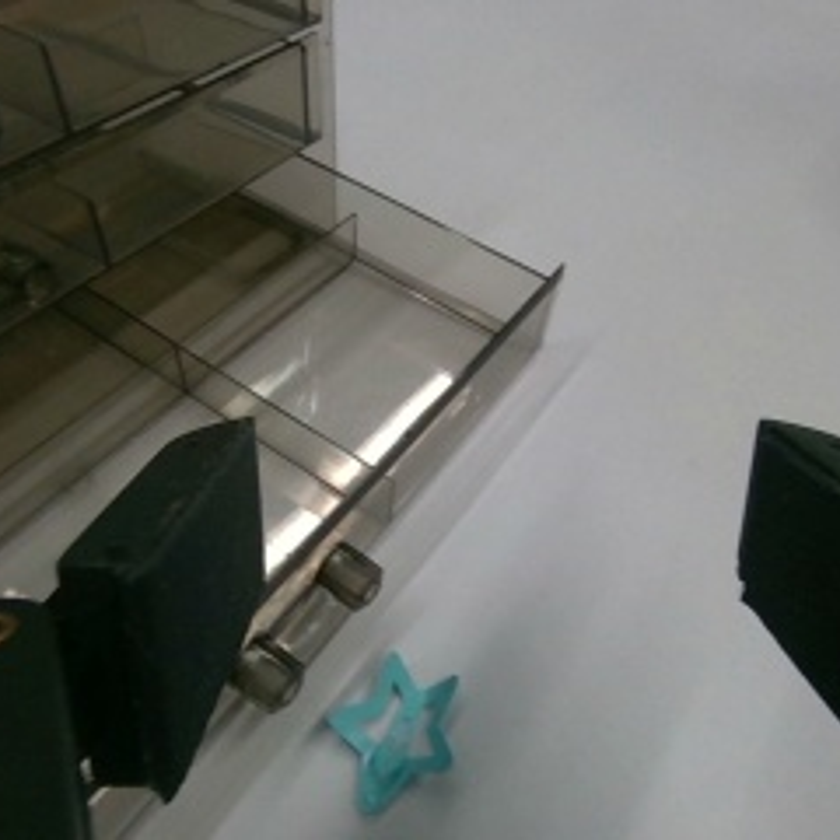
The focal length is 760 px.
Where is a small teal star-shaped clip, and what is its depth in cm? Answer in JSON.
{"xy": [397, 733], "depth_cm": 15.0}
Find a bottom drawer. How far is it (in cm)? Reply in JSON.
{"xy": [397, 351], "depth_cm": 21.8}
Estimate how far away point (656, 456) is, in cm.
20.3
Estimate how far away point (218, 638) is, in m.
0.085
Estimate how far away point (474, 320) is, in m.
0.229
